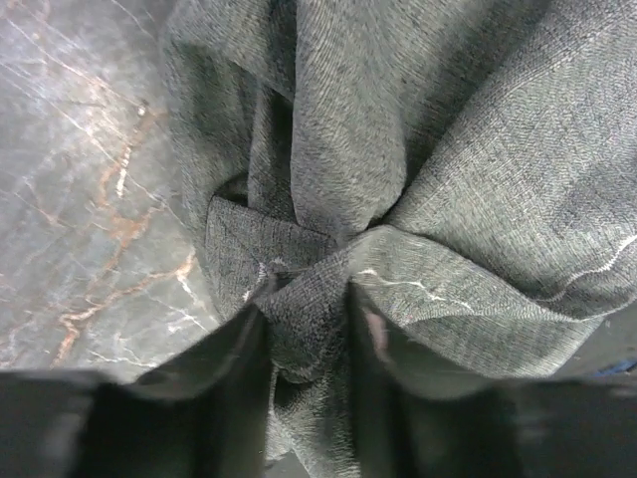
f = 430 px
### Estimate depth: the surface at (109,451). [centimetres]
Around 3.3 centimetres.

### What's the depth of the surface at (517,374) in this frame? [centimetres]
Maybe 18.5 centimetres.

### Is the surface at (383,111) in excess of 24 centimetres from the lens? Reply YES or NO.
NO

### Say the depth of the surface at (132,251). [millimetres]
Depth: 160 millimetres.

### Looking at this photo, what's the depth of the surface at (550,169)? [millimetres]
It's 153 millimetres away.

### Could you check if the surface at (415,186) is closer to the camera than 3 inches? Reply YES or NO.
NO

